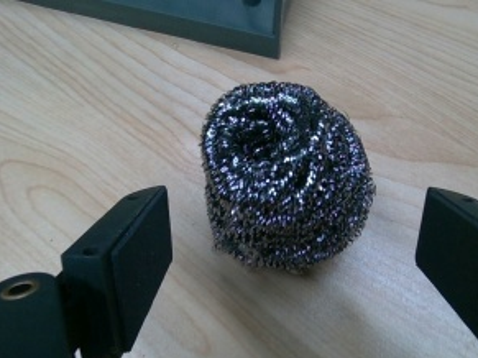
### Would you mind estimating how wide the round steel wool scourer is? Measure in cm.
Approximately 4.9 cm

### What distance separates the round steel wool scourer from the camera? Measure in cm.
Approximately 9.7 cm

